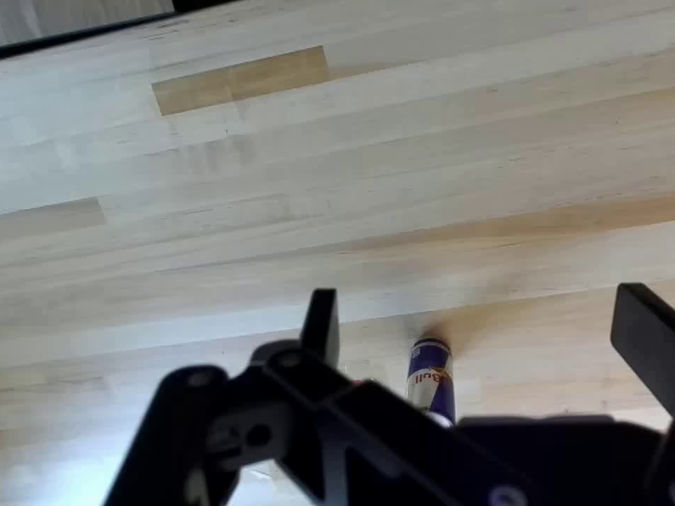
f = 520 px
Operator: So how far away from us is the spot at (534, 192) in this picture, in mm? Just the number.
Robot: 521
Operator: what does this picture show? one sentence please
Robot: a black gripper is over a pale wooden surface with a blue and silver red bull can partly hidden behind it.
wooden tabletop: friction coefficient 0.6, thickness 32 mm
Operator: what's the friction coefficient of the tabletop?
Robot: the tabletop's friction coefficient is 0.6.
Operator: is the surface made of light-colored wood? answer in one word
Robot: yes
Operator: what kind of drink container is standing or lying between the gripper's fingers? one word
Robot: can
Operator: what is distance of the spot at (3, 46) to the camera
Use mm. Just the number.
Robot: 574
